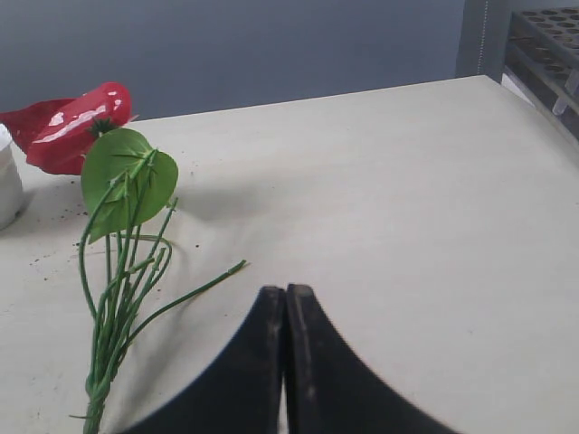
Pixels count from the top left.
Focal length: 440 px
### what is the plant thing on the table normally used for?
decoration

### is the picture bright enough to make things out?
yes, it's well lit

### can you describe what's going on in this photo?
a red flower with a green leaf and several green stems lies on the left side of a pale tabletop. a dark pointed gripper part comes up from the bottom edge, and most of the table is empty. there's a plain bluish-grey background behind the table and part of a white object at the left edge.

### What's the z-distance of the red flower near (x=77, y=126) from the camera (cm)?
39.4cm

